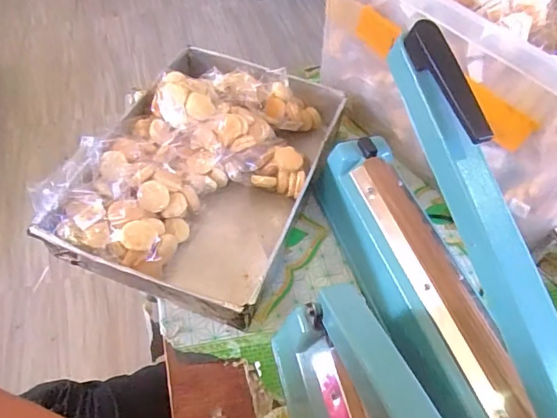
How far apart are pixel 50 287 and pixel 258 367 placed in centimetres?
93.1

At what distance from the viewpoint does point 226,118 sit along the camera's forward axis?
1.820 feet

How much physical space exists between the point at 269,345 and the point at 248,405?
0.06 meters

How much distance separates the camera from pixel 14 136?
1.66 meters

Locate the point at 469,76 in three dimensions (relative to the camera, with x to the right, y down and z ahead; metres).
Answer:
(0.187, -0.130, 0.472)

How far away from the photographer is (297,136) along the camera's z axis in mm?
656

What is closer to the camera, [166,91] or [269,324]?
[269,324]

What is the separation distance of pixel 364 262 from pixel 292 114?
0.23 m

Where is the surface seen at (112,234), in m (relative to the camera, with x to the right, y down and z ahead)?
(-0.170, 0.026, 0.484)

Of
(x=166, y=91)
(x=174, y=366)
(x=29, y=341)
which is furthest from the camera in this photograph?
(x=29, y=341)

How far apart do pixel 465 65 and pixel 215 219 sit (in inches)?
12.25

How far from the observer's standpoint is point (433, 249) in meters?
0.45

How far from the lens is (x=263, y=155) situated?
0.57 metres

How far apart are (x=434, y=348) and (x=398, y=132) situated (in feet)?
0.97

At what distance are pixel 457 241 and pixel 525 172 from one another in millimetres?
111

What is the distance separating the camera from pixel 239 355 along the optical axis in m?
0.46

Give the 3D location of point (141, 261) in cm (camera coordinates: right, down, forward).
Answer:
(-14.1, 5.4, 48.4)

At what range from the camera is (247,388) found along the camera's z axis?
0.44 meters

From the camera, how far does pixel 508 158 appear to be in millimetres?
497

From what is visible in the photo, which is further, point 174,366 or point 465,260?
point 465,260

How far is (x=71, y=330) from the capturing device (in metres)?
1.13

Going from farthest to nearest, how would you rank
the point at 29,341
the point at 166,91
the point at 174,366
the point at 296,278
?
the point at 29,341 → the point at 166,91 → the point at 296,278 → the point at 174,366

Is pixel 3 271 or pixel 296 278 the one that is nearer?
pixel 296 278
